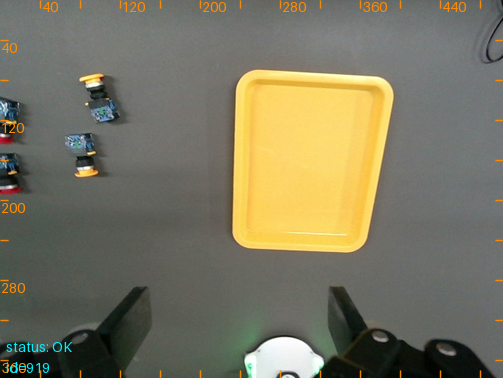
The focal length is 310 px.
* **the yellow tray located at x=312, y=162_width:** 27 cm.
